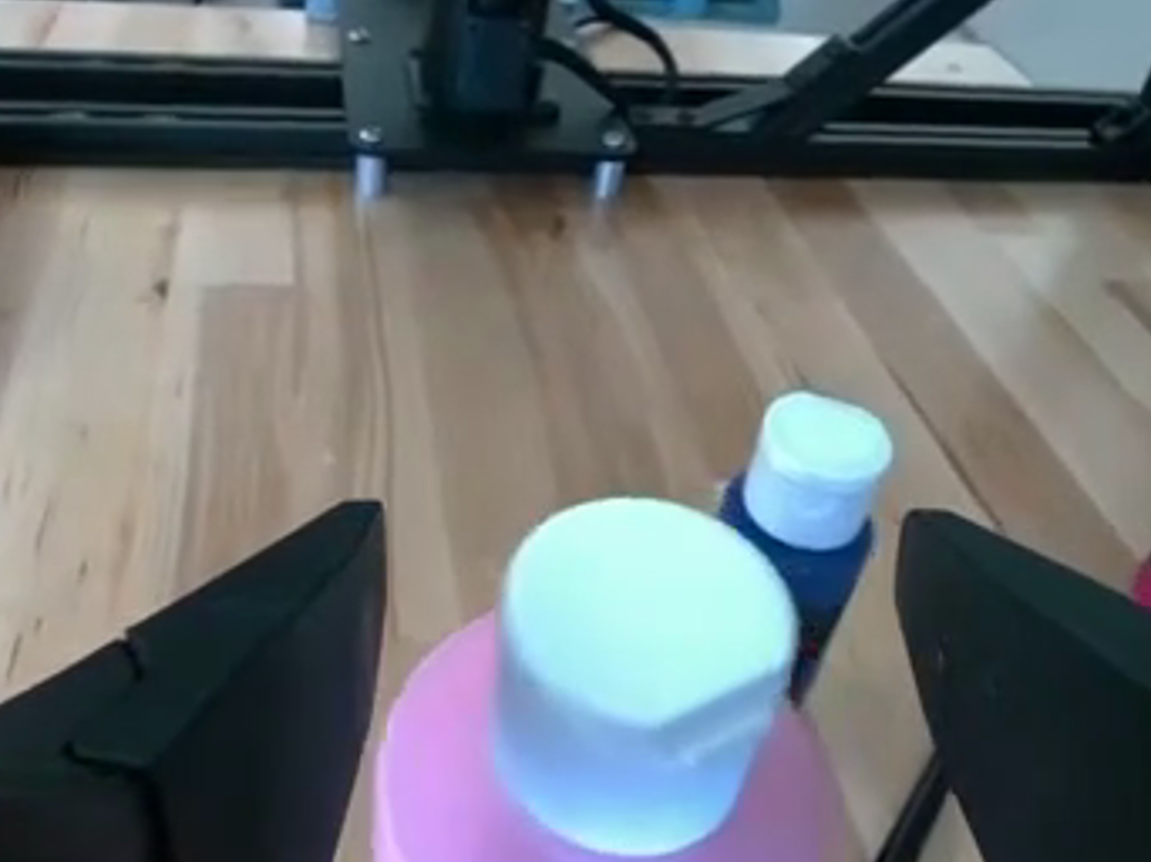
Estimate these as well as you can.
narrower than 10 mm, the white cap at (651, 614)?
Nope
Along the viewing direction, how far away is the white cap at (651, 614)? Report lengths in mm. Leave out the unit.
99
